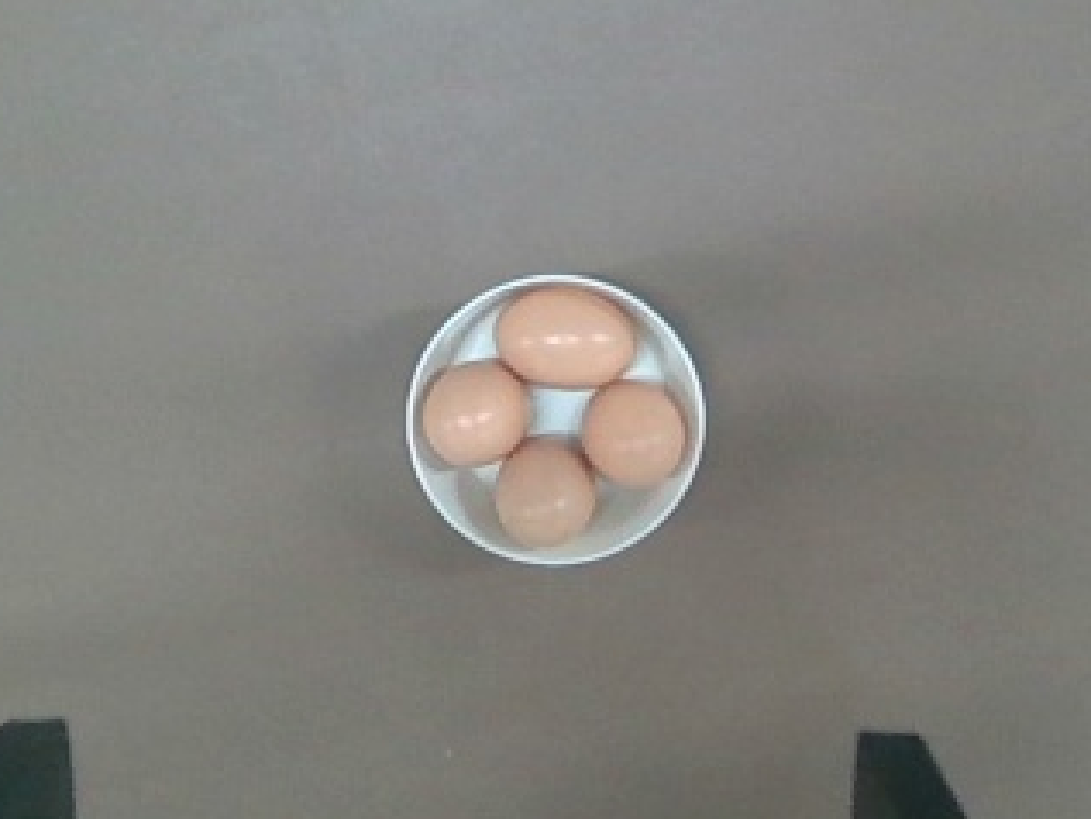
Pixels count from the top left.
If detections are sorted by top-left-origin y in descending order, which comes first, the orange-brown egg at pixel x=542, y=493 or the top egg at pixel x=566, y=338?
The orange-brown egg
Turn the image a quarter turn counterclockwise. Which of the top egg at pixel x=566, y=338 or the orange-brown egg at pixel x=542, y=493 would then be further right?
The orange-brown egg
